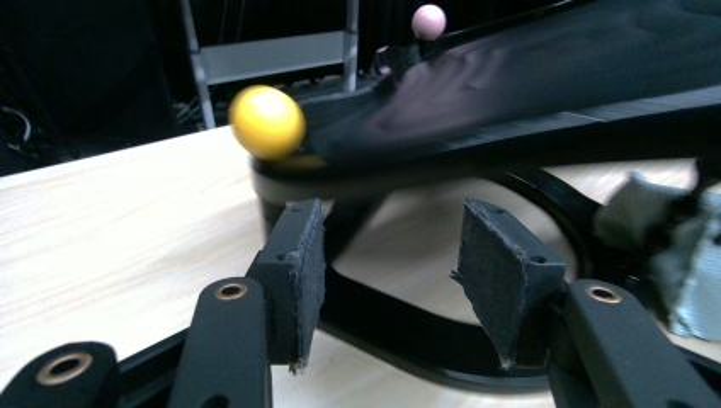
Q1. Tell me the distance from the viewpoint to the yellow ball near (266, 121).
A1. Maybe 199 mm.

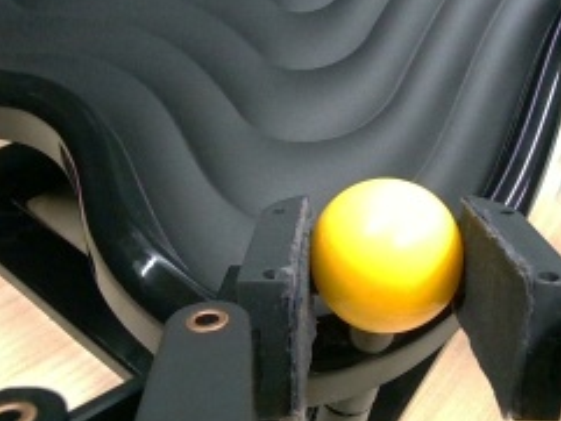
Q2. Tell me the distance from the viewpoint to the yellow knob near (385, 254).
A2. Maybe 88 mm.

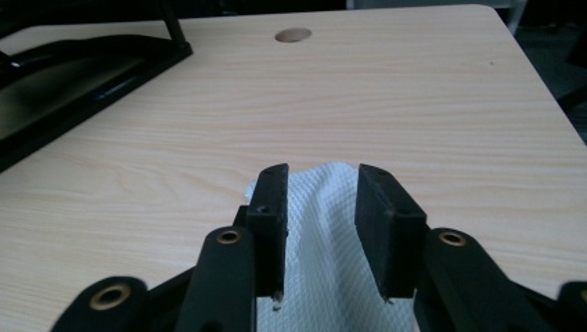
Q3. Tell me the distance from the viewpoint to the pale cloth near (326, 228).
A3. Maybe 161 mm.

